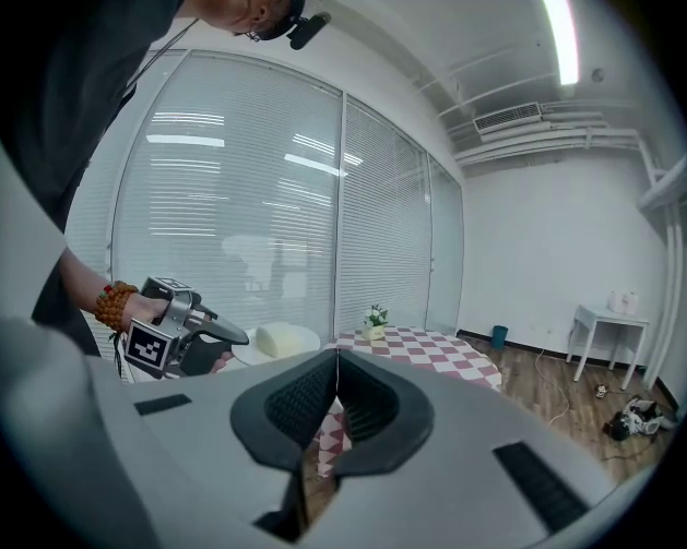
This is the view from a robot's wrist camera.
> Estimate the distance that separates pixel (445, 179) and the plate seen at (309, 341).
A: 936.8 centimetres
B: 242.6 centimetres
C: 380.6 centimetres
D: 597.1 centimetres
B
> checking depth order, pixel (445, 179) or the plate seen at (309, 341) nearer the camera?
A: the plate seen at (309, 341)
B: pixel (445, 179)
A
> In terms of distance from the camera, does pixel (194, 253) exceed pixel (438, 140)?
A: Yes
B: No
B
> checking depth order, pixel (318, 135) or pixel (252, 146) nearer the camera?
A: pixel (252, 146)
B: pixel (318, 135)
A
> Could you estimate how far pixel (473, 253) is from the camera?
A: 61.7 centimetres
B: 222.6 centimetres
C: 117.2 centimetres
B
